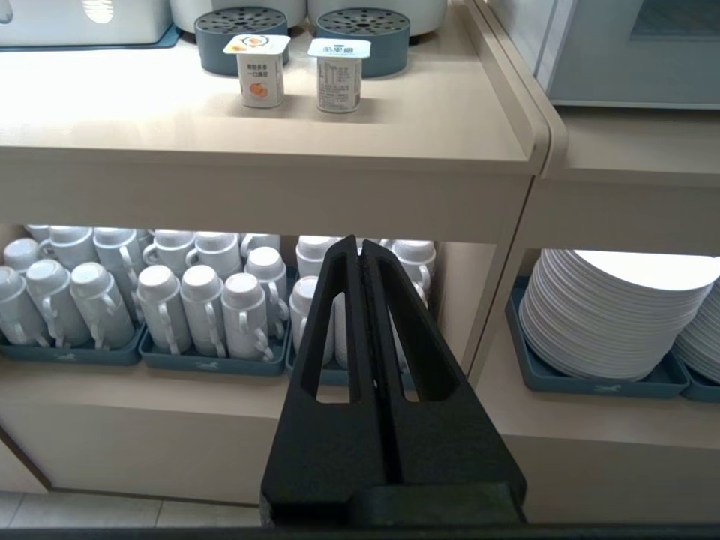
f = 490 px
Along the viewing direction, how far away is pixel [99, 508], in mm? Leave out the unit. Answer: 1034
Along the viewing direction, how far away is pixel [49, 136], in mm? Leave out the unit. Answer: 469
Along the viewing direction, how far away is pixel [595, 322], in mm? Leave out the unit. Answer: 789
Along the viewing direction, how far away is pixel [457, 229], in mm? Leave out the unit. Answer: 524
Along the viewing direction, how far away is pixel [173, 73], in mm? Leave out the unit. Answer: 605
